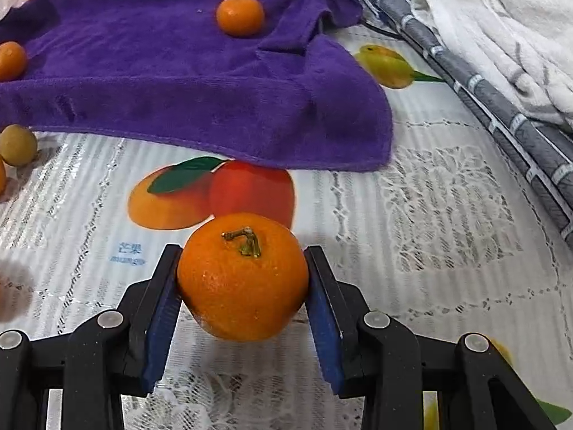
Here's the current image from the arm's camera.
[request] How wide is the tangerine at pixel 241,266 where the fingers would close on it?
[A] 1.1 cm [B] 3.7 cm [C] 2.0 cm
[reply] B
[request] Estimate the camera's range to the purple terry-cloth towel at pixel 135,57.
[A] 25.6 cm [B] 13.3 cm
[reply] A
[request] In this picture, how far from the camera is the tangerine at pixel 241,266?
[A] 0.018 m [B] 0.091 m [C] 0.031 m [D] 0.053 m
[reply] B
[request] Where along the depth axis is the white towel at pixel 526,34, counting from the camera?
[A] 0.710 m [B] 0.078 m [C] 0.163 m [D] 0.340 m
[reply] C
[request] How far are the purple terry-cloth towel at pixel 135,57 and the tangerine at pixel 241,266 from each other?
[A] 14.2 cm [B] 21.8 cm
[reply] B
